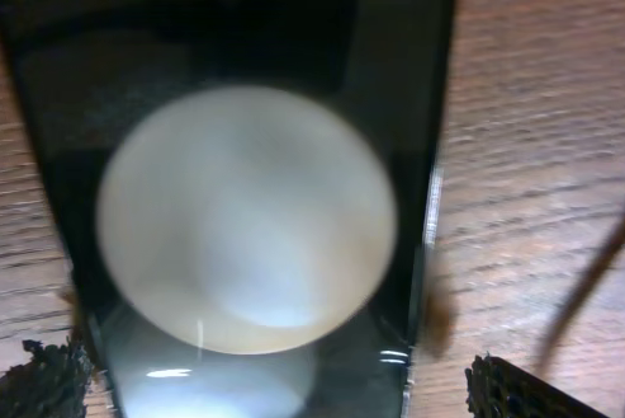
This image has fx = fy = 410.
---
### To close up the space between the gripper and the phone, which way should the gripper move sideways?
Left.

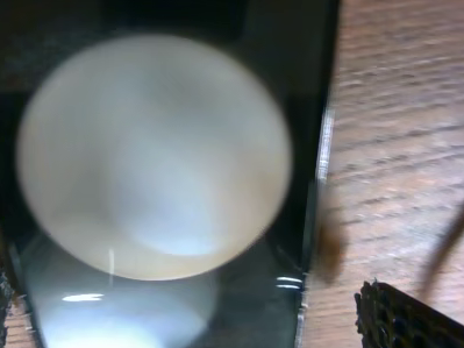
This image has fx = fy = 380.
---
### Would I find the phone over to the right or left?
Left.

